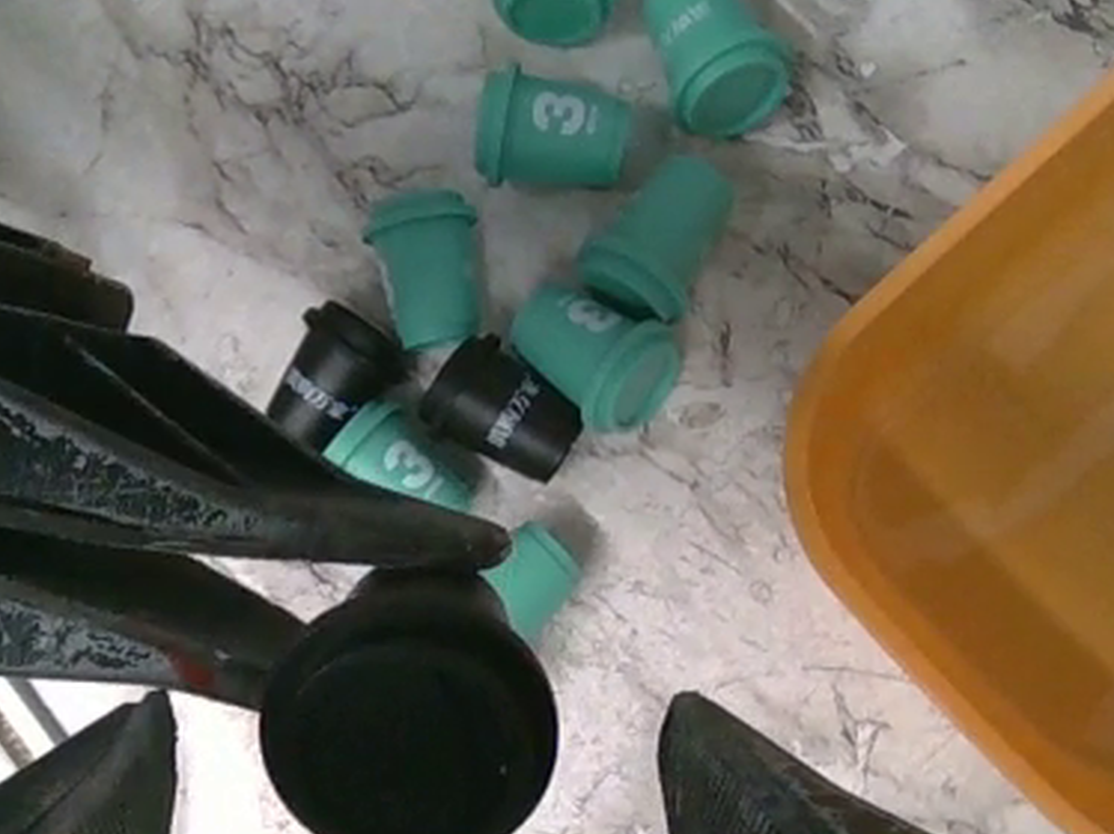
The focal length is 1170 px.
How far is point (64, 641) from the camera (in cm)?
15.7
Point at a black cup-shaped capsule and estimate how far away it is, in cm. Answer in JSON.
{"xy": [492, 406], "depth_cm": 33.7}
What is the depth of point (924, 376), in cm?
33.1
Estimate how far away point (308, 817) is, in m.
0.14
